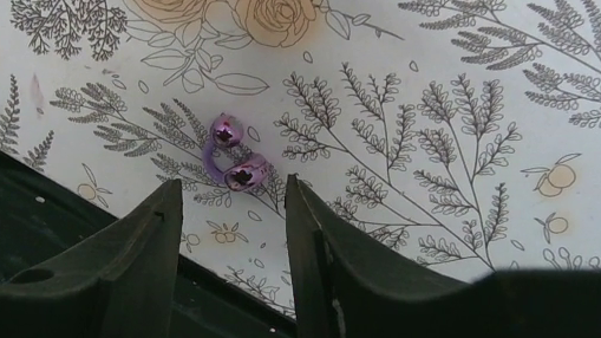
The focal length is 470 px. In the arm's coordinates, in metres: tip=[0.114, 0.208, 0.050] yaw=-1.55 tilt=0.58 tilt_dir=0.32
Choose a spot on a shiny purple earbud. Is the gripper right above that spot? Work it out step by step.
Shiny purple earbud: pixel (246, 175)
Spot straight below the gripper: (253, 147)
Offset right in the image ≈ -0.001 m
Offset up in the image ≈ -0.010 m
Image right, in the arm's axes = (cos(yaw), sin(yaw)) = (cos(-1.55), sin(-1.55)) = (0.021, -1.000)
Image up, in the arm's axes = (-sin(yaw), cos(yaw)) = (1.000, 0.021)
Move = offset right * image right + offset up * image up = -0.001 * (0.021, -1.000) + (-0.010) * (1.000, 0.021) = (-0.010, 0.001) m
New position = tip + move = (0.114, 0.208) + (-0.010, 0.001) = (0.104, 0.209) m
Distance to move = sqrt((-0.010)^2 + 0.001^2) = 0.010 m
Lined up (within 0.02 m)? 0.010 < 0.02, so yes
